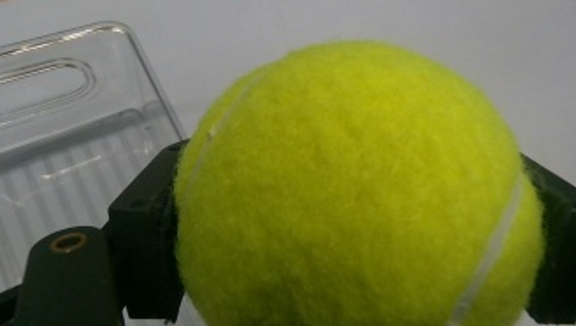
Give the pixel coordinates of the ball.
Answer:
[357,211]

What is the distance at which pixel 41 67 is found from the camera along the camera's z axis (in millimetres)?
166

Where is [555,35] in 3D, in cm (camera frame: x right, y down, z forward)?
(24.9, -11.8, 34.5)

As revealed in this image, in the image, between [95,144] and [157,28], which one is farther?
[157,28]

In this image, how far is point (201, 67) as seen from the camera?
25.5cm

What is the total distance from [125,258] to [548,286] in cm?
8.2

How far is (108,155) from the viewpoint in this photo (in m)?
0.22

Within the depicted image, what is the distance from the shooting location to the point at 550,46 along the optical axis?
0.34m

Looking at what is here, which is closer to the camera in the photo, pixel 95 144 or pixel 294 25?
pixel 95 144

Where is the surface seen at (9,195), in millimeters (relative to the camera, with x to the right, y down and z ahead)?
(-148, 17, 204)

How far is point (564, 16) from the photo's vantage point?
1.172ft

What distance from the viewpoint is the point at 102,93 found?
230 mm

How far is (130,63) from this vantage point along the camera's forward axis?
0.24 meters

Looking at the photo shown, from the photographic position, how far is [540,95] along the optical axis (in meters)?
0.31

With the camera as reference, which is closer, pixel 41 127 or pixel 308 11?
pixel 41 127

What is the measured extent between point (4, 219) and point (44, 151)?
0.133 ft

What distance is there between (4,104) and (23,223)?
62 mm

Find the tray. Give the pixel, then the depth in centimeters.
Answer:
(36, 149), 21.4 centimeters
